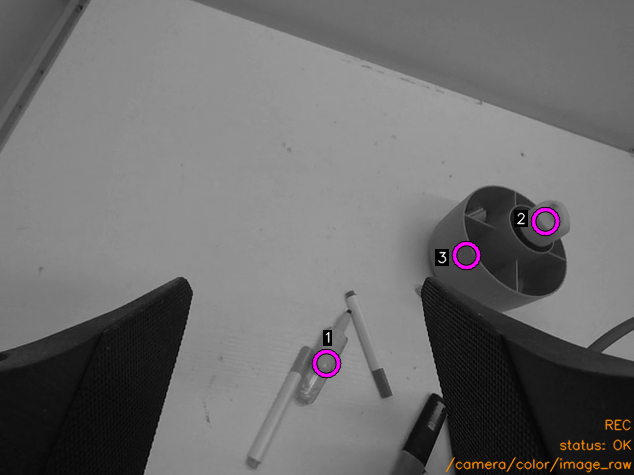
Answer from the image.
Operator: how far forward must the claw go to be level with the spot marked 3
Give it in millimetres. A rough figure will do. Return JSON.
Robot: {"estimate_mm": 195}
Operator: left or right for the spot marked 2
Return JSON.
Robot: {"estimate": "right"}
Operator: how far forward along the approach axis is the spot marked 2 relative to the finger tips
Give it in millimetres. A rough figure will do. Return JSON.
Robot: {"estimate_mm": 200}
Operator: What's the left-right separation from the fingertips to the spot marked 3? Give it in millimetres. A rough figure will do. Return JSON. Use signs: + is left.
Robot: {"left_mm": -171}
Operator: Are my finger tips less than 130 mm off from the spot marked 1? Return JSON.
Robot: {"estimate": false}
